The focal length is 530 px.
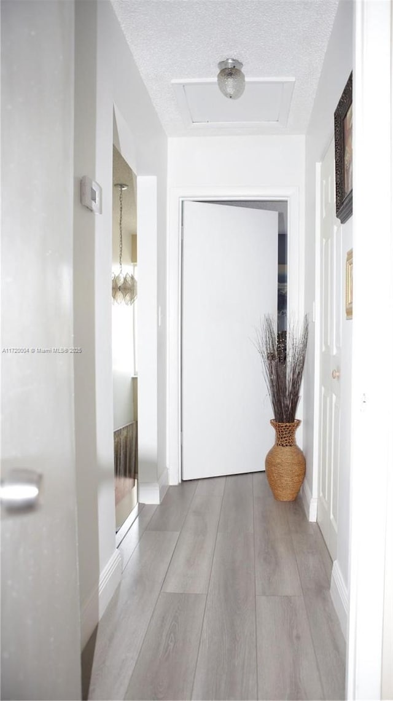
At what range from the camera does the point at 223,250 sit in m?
4.03

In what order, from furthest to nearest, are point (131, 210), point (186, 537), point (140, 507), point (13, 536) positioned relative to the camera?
point (131, 210) → point (140, 507) → point (186, 537) → point (13, 536)

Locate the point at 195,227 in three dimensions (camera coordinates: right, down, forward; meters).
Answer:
(-0.01, -0.91, 3.94)

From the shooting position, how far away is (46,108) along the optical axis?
1257 mm

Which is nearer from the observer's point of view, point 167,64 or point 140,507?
point 167,64

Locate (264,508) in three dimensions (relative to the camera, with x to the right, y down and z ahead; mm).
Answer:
(425, 980, 3305)

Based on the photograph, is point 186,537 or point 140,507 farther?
point 140,507

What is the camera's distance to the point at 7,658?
1.09m

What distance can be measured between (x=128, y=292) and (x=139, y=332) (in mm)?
2484

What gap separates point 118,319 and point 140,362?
2721mm

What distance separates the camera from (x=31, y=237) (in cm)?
121

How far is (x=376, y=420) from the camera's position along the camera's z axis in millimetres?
1388

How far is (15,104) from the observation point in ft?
3.81

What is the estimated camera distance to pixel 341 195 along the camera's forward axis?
216 centimetres

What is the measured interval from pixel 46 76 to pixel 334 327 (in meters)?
1.69

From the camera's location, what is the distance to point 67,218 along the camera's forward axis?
139 centimetres

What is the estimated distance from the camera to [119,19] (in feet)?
7.85

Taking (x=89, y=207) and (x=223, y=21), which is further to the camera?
(x=223, y=21)

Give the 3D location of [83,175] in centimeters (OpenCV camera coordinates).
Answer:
(-40, -62, 188)

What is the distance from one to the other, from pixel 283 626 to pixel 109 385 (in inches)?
44.0

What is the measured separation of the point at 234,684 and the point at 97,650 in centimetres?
48

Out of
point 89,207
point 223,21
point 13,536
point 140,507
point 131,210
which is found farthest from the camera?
point 131,210

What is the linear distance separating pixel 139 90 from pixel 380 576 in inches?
103
